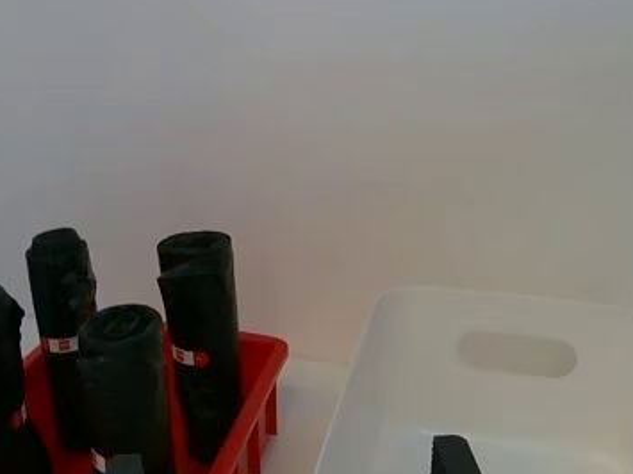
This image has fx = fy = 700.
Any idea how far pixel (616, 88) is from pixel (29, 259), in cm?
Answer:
40.3 centimetres
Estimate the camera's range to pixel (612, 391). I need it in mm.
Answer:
476 millimetres
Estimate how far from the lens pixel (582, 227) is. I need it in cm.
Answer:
52.5 centimetres
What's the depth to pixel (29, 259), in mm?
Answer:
441 millimetres
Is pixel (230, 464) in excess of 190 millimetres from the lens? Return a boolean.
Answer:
True
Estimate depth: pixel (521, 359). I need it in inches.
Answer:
19.3 inches
